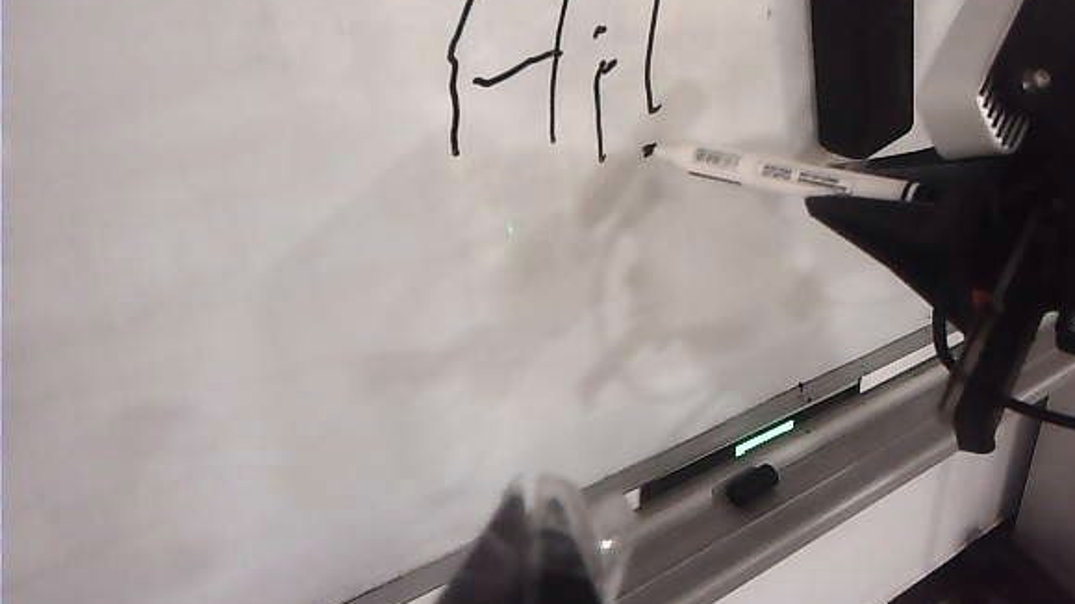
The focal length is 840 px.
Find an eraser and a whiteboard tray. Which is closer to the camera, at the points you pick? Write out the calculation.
Eraser: pixel (862, 36), depth ≈ 42.7 cm
Whiteboard tray: pixel (816, 453), depth ≈ 56.4 cm
Comparison: 42.7 < 56.4
Answer: eraser
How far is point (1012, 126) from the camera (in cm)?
24.4
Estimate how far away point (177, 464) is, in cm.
32.6
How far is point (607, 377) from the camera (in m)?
0.453
